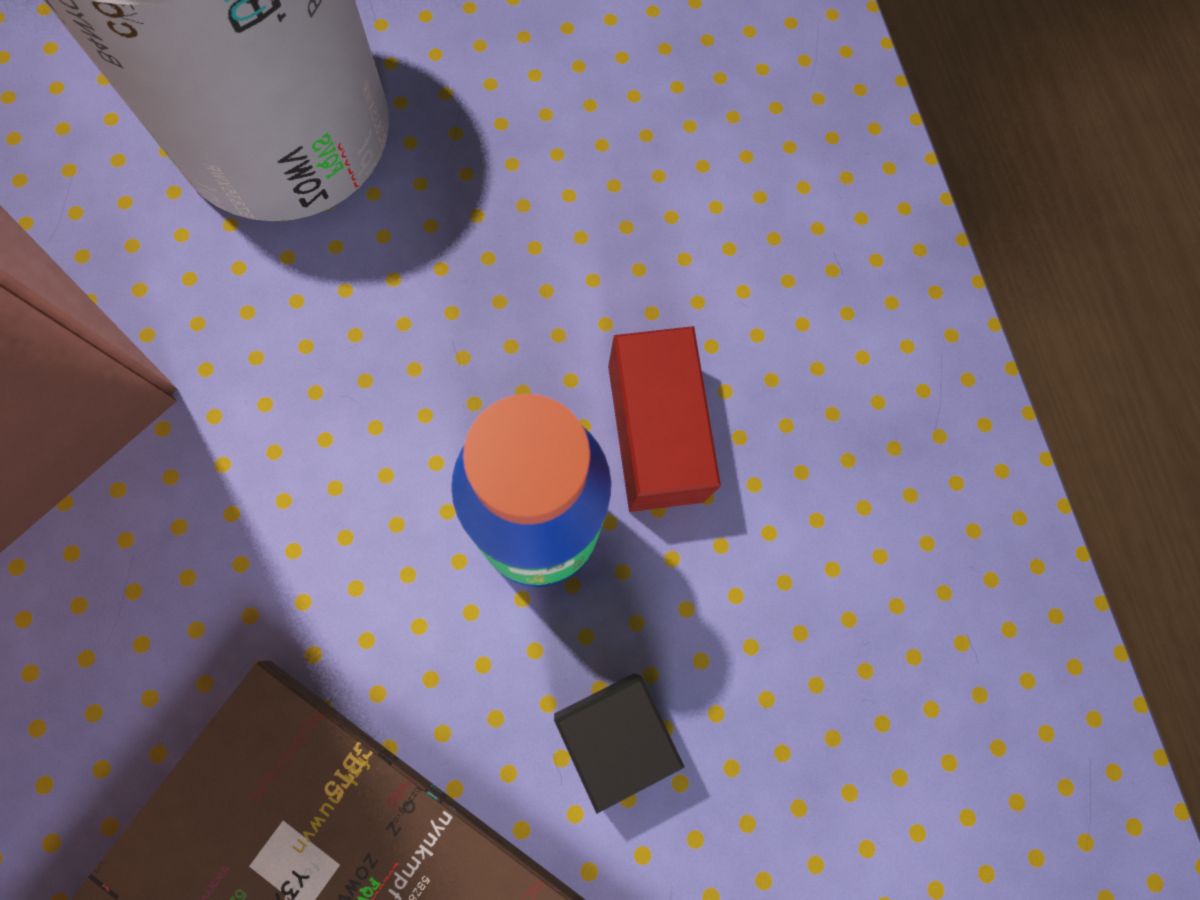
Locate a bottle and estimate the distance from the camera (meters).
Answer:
[531, 489], 0.205 meters

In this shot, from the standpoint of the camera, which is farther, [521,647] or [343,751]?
[521,647]

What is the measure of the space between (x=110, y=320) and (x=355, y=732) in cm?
18.8

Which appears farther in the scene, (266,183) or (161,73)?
(266,183)

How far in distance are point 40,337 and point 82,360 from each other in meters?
0.022

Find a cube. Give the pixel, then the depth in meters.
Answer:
(617, 742), 0.287 meters

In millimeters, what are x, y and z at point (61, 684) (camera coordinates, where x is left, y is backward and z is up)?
(195, -314, -85)

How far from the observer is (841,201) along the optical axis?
0.372m

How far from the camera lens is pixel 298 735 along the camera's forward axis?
301 millimetres

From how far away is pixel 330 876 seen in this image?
0.291 metres

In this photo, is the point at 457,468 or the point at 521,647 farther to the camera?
the point at 521,647

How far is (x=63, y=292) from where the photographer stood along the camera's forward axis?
0.971ft

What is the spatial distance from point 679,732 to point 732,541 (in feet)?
0.244

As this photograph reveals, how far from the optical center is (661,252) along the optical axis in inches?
14.29

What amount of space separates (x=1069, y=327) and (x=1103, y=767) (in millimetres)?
877

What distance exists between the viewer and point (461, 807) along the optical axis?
308 mm

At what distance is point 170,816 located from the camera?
29.3cm

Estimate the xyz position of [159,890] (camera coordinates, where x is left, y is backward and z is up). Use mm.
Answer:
(146, -288, -146)

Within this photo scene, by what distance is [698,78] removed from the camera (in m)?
0.382
